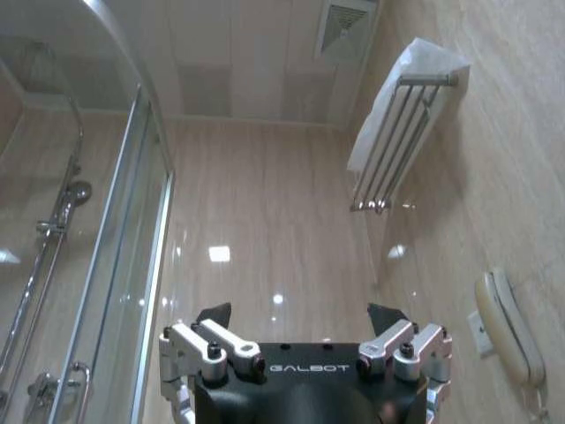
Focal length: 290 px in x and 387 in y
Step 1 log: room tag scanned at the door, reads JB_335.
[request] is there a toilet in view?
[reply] No, there's no toilet in view.
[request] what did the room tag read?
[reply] JB_335
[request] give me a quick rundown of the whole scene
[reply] It's a bathroom with glossy beige walls, seen looking upward, with the gripper along the bottom edge. A glass-enclosed shower with a hand shower is on the left. On the right wall there's a metal rack holding something white, with a cream telephone-like handset lower down.
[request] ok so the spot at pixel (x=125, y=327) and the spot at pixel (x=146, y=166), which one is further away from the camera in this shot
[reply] The spot at pixel (x=146, y=166).
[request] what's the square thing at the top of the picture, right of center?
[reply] It's a ceiling vent with a grille.
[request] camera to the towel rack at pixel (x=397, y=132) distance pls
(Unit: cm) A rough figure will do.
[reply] 108 centimeters.
